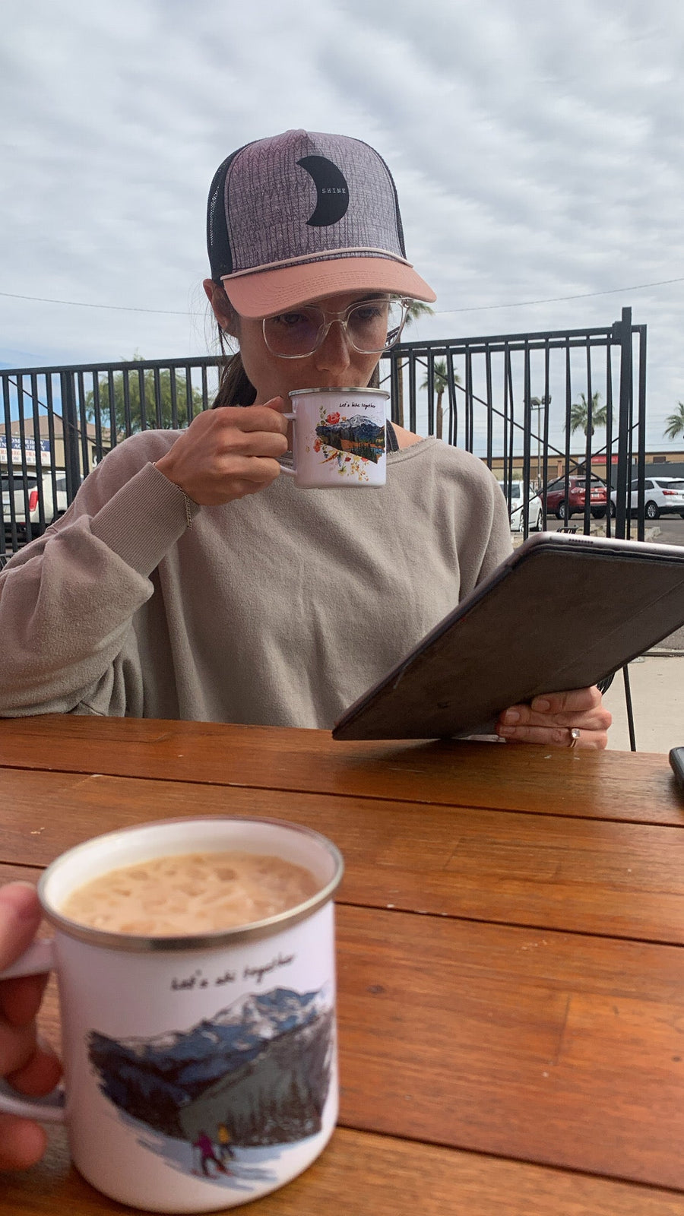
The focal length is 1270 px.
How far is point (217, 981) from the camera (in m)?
0.47
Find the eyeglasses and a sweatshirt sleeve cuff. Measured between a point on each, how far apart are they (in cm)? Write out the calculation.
Eyeglasses: at (353, 320), depth ≈ 105.6 cm
Sweatshirt sleeve cuff: at (144, 520), depth ≈ 95.6 cm
Offset in the image plane ≈ 23.5 cm
Depth offset = 105.6 - 95.6 = 10.0 cm
Distance = √(offset in the image plane² + depth offset²) = √(23.5² + 10.0²) = 25.5 cm
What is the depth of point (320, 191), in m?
1.04
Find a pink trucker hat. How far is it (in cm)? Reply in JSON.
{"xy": [307, 224], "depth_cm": 102.9}
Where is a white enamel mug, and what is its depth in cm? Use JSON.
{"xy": [338, 438], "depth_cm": 95.0}
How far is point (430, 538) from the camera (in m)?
1.22
